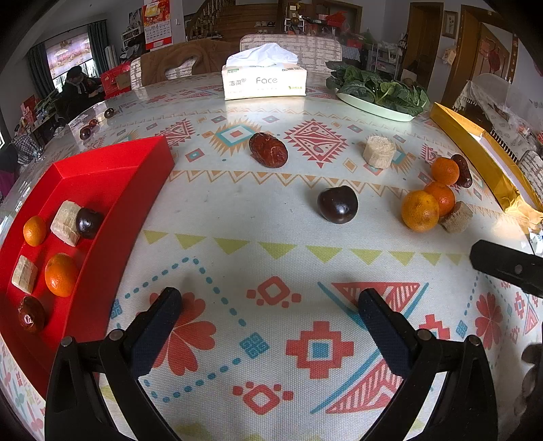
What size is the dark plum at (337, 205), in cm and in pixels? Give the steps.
True size ≈ 2.5 cm
Opposite edges: (334, 187), (342, 224)
Apparent size = √((342 − 334)² + (224 − 187)²) = 38 px
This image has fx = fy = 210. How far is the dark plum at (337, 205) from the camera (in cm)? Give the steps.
Distance = focal length × true size / apparent size = 210 × 2.5 / 38 = 13.8 cm
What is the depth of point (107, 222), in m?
0.104
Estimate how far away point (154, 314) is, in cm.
7.8
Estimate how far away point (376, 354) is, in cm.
9.3
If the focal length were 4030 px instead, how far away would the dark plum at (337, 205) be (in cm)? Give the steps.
Distance = focal length × true size / apparent size = 4030 × 2.5 / 38 = 265.1 cm
